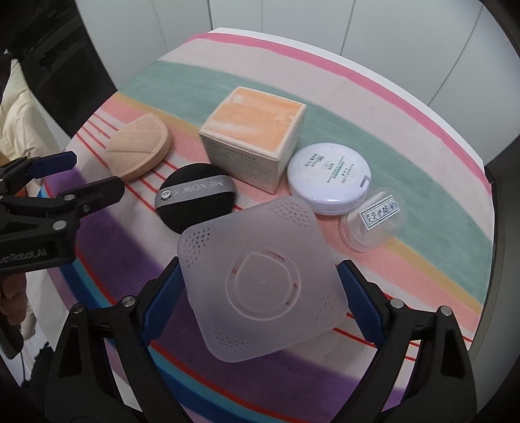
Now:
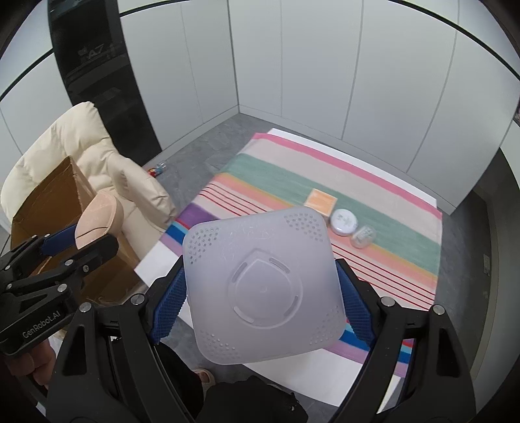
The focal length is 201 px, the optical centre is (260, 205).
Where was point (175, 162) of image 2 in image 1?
hidden
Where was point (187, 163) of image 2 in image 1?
hidden
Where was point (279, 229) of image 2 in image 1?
moved
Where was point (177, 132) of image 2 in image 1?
[138, 68]
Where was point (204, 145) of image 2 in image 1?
hidden
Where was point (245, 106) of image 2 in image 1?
hidden
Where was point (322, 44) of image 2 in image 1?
out of view
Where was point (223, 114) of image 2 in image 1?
hidden
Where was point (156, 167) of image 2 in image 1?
hidden
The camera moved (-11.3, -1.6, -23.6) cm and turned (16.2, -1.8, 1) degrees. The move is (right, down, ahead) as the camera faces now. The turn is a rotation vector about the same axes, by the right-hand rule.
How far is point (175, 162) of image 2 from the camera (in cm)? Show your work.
Same point in image 1: hidden, so can't triangulate
Depth by eye ~ 123.8 cm
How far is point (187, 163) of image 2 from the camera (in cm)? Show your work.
Same point in image 1: hidden, so can't triangulate
Depth by eye ~ 122.3 cm
